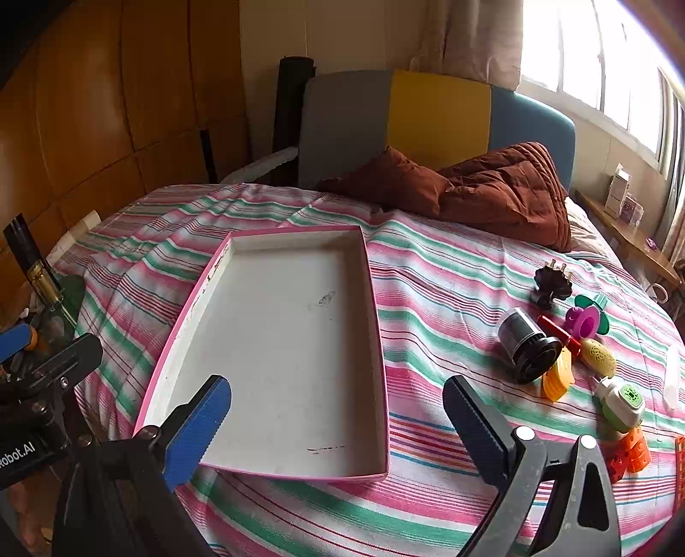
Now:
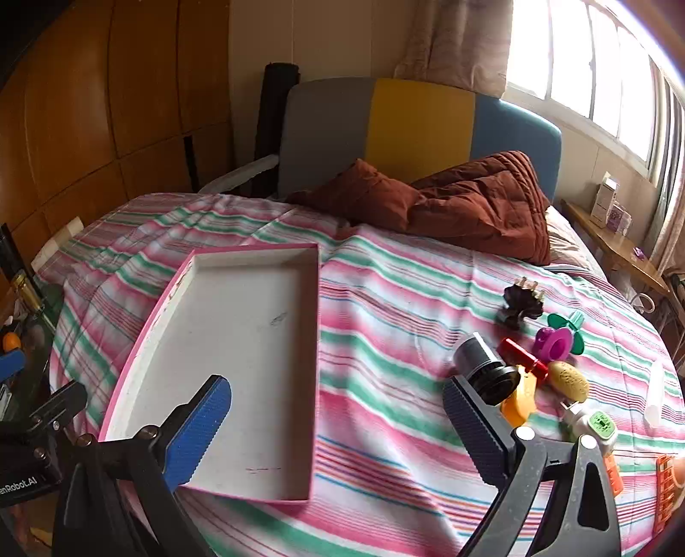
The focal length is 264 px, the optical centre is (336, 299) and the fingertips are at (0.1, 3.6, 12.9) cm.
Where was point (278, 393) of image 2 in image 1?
[336, 369]
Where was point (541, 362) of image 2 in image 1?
[574, 338]
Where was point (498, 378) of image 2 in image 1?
[543, 348]
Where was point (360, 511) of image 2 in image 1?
[426, 484]
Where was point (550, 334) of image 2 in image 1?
[580, 313]
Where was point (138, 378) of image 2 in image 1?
[177, 362]
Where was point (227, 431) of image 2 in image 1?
[282, 411]
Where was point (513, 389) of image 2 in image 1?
[554, 360]
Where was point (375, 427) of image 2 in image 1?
[437, 398]
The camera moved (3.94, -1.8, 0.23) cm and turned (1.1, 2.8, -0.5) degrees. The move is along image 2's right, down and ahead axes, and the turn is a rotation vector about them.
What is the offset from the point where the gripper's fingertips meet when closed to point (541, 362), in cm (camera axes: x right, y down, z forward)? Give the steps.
Match in image 1: (574, 338)
Lens distortion: too large to triangulate
Depth by eye ≈ 22.4 cm
Right of the camera ≈ 23.0 cm
Down from the camera ≈ 7.1 cm
Offset = (right, down, depth) - fingertips = (23.0, 7.1, 22.4) - (0.1, 3.6, 12.9) = (22.9, 3.5, 9.5) cm
Would the fingertips close on that exact spot? no
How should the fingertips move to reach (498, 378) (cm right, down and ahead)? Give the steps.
Match in image 1: (543, 348)
Lens distortion: too large to triangulate
Depth by eye ≈ 18.8 cm
Right of the camera ≈ 13.9 cm
Down from the camera ≈ 6.8 cm
Offset = (right, down, depth) - fingertips = (13.9, 6.8, 18.8) - (0.1, 3.6, 12.9) = (13.8, 3.2, 5.9) cm
Would the fingertips close on that exact spot? no
